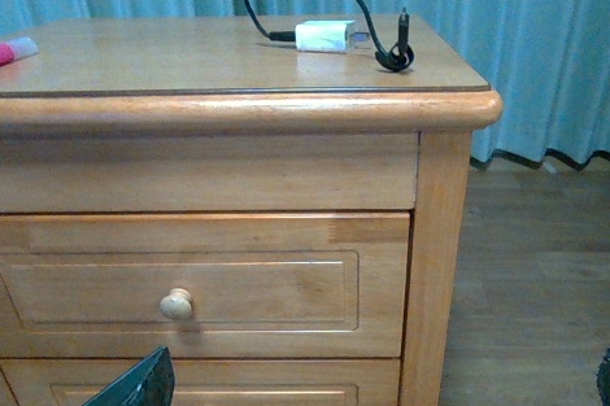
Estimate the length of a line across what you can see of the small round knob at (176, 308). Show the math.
Physical size: about 2.6 cm
Opposite edges: (176, 288), (176, 321)
Size in pixels = 321 - 288 = 33 px
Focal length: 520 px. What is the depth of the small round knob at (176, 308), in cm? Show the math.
Depth = focal length * physical size / size in pixels = 520 * 2.6 / 33 = 41.0 cm
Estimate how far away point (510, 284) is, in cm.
98.4
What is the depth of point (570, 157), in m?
1.448
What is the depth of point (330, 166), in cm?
36.9
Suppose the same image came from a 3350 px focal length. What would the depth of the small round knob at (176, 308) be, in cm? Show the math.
Depth = focal length * physical size / size in pixels = 3350 * 2.6 / 33 = 263.9 cm
